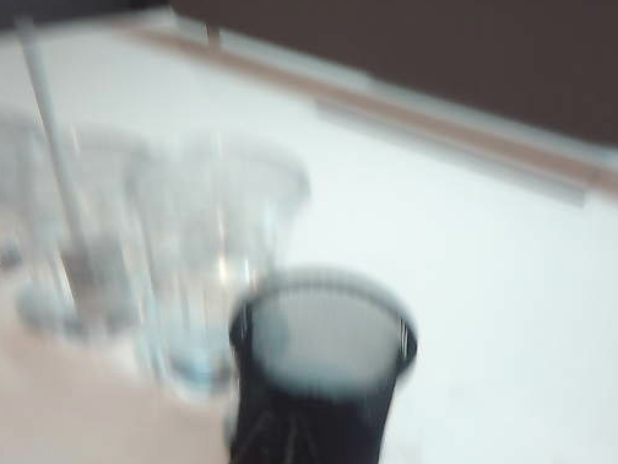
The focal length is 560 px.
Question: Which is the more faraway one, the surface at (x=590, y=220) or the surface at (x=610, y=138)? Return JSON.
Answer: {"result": "surface at (x=610, y=138)"}

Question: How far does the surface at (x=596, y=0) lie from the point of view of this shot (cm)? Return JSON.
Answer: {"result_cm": 64.0}

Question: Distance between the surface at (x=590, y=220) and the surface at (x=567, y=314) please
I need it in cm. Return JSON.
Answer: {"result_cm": 18.7}

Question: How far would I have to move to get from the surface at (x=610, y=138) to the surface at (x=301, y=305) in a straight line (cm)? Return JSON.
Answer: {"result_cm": 57.7}

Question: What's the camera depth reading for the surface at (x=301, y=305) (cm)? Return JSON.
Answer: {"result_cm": 30.9}

